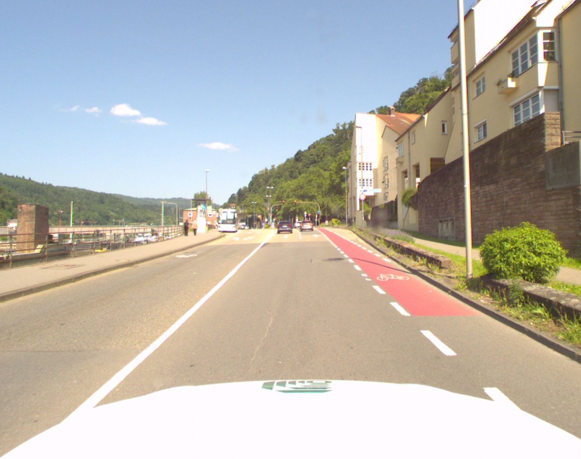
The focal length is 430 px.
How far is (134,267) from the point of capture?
1561 cm

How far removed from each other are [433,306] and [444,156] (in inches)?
1187

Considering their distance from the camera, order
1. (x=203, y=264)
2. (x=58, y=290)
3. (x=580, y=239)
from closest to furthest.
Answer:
(x=58, y=290)
(x=580, y=239)
(x=203, y=264)

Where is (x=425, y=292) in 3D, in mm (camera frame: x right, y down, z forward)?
(2763, 1264, 8831)

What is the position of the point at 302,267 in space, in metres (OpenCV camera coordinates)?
(0.36, 1.16, 13.61)

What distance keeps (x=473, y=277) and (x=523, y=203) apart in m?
6.69

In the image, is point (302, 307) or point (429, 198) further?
point (429, 198)

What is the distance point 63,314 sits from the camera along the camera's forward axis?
7.47 metres

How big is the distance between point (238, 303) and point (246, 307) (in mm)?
508

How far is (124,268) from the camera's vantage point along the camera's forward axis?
15.2m

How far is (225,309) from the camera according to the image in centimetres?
755

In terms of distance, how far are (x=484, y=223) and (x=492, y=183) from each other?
175cm

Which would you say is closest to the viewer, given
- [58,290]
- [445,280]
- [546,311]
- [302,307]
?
[546,311]

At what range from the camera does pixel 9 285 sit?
33.8 feet

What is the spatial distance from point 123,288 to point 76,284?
191 centimetres

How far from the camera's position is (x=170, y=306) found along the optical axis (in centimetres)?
797

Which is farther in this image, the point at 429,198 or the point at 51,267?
the point at 429,198

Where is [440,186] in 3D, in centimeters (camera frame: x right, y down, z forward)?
(843, -244, 2414)

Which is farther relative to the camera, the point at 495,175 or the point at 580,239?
the point at 495,175

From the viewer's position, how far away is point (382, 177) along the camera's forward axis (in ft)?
231

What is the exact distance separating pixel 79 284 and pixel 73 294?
1593mm

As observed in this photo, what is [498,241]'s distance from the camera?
25.8 feet

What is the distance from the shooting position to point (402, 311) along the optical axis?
276 inches
